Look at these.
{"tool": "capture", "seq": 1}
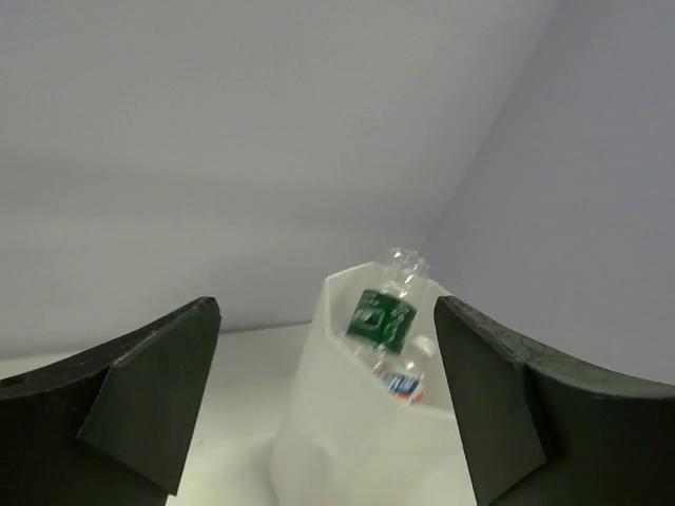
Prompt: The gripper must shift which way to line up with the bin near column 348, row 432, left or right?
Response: Right

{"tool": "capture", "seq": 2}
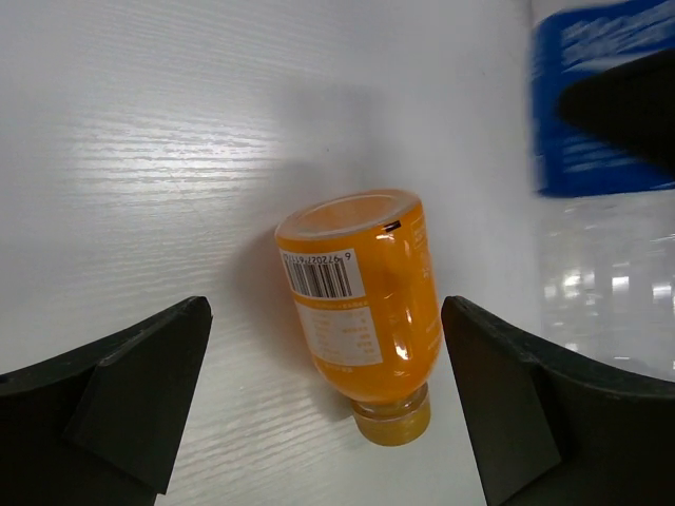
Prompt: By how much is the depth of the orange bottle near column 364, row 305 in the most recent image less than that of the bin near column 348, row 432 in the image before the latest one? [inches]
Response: 8.2 inches

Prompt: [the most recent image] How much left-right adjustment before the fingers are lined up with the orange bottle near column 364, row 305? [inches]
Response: 0.6 inches right

